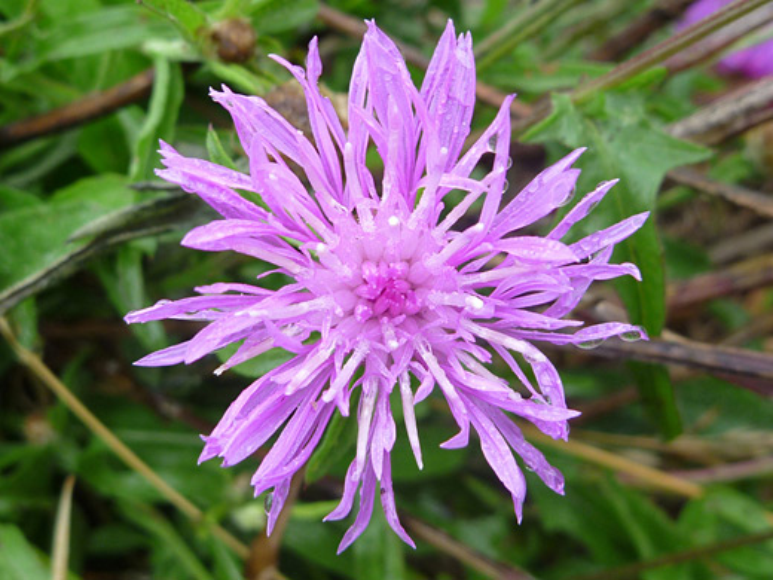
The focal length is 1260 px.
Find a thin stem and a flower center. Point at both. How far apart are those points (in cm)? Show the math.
Thin stem: pixel (619, 464), depth ≈ 15.4 cm
Flower center: pixel (385, 290), depth ≈ 10.3 cm
Offset across the image ≈ 3.6 cm
Depth offset = 15.4 − 10.3 = 5.1 cm
Straight-line distance = √(offset across the image² + depth offset²) = √(3.6² + 5.1²) = 6.2 cm
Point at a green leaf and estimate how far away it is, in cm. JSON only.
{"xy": [628, 198], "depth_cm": 12.3}
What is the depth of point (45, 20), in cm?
14.0
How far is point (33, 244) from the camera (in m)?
0.13
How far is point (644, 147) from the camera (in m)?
0.13
